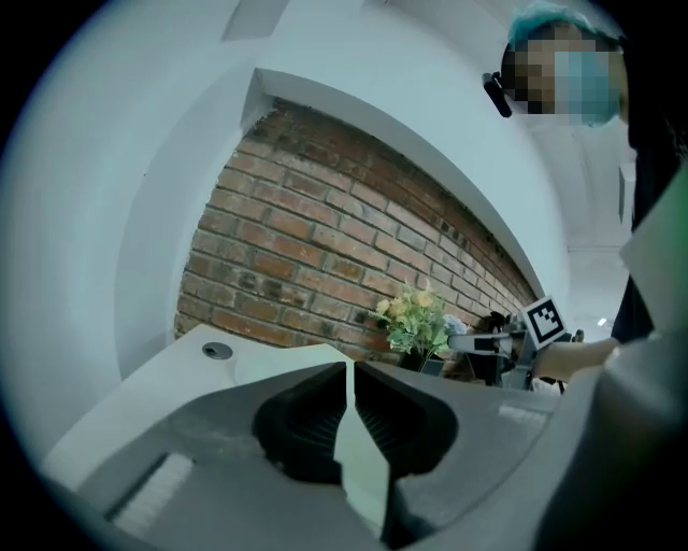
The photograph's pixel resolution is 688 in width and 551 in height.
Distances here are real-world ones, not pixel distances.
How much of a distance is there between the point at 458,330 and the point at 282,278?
53.1 centimetres

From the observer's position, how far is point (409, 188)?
487 millimetres

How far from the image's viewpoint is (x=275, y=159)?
364 mm

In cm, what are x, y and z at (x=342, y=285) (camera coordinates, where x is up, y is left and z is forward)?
(-2.4, 1.3, 44.3)

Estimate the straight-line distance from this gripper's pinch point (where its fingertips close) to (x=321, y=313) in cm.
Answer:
33.3

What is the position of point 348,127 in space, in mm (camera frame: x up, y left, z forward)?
(480, -5, 411)

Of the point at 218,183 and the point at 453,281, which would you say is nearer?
the point at 218,183

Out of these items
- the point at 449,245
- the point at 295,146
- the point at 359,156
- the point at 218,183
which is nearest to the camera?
the point at 218,183

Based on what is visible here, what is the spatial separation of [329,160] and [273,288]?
390 millimetres

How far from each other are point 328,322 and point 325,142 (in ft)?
1.73

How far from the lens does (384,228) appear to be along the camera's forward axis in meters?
0.47

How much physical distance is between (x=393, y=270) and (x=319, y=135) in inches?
18.69

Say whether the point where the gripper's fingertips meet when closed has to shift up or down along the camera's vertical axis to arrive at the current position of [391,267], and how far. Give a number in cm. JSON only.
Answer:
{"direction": "up", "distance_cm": 8.3}

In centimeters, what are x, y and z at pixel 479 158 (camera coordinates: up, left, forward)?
(41.7, -46.8, 39.7)

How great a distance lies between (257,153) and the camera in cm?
34.7

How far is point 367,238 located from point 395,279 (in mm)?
153

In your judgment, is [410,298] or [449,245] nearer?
[410,298]

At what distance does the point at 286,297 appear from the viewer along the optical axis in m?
0.40

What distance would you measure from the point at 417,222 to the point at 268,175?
1.558ft

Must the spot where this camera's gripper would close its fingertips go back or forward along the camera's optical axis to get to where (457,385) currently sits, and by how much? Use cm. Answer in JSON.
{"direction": "back", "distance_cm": 4.8}

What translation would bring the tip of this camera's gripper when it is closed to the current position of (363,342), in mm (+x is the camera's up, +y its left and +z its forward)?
(-148, -43, 363)

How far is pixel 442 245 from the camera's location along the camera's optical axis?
54.3cm

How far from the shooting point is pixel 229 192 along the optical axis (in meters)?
0.34

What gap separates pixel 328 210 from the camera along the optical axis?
1.373 ft

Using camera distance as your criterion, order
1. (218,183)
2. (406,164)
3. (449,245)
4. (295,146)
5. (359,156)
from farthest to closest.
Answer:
(449,245)
(406,164)
(359,156)
(295,146)
(218,183)

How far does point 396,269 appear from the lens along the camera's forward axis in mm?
490

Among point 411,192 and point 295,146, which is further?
point 411,192
